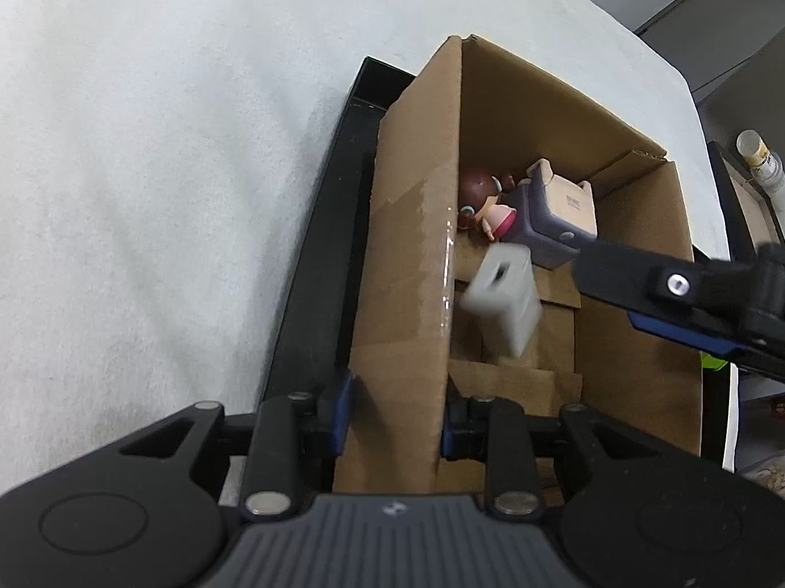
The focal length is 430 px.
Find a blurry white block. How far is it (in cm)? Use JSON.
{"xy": [504, 305], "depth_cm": 18.2}
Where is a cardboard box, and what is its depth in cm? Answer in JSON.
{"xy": [410, 263], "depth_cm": 13.4}
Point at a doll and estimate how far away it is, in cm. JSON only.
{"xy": [482, 209], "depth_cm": 21.5}
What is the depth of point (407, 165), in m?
0.155
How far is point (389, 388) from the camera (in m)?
0.127
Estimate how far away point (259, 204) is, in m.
0.201
